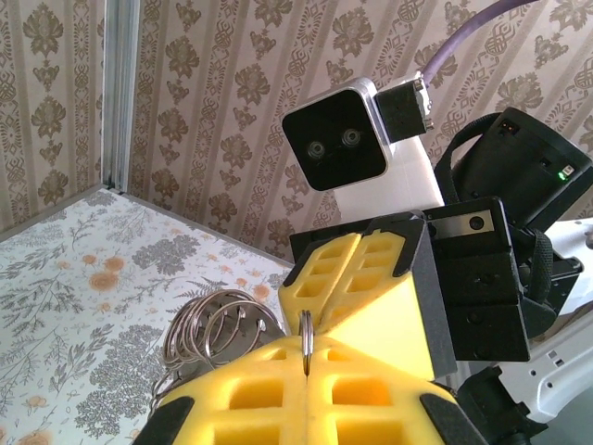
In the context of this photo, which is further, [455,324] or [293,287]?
[455,324]

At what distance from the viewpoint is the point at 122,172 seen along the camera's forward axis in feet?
2.644

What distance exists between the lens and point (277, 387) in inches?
2.78

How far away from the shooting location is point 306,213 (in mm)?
749

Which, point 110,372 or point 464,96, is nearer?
point 110,372

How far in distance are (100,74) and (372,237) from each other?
28.51 inches

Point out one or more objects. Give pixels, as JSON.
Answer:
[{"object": "keyring", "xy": [307, 335]}]

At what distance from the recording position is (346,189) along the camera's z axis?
0.179 m

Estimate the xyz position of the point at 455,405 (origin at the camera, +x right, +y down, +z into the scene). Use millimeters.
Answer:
(26, 31, 61)

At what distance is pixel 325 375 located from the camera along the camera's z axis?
0.233 ft

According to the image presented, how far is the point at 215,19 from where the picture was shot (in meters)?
0.619

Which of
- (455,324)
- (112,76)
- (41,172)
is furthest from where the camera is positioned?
(112,76)

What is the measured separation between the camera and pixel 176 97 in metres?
0.703

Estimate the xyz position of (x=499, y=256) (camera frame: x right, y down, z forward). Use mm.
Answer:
(82, 14, 147)

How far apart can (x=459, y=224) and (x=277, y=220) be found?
62.8 cm

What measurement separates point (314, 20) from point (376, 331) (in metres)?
0.599

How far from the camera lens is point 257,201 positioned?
2.516 ft

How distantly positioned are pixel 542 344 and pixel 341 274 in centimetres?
41.0
